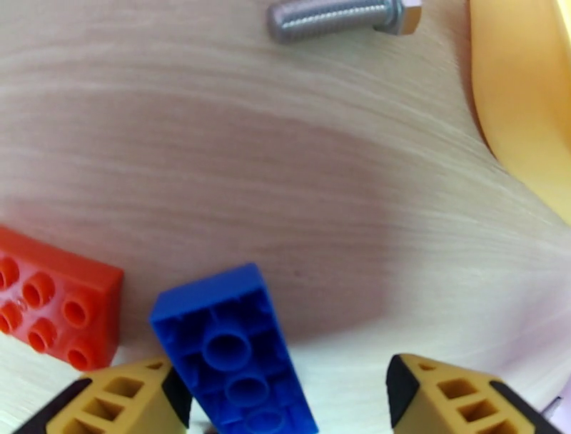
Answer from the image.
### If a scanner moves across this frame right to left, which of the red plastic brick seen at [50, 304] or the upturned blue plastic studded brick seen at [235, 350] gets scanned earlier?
The upturned blue plastic studded brick.

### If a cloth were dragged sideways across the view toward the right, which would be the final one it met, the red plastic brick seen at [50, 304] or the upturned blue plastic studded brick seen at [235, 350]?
The upturned blue plastic studded brick.

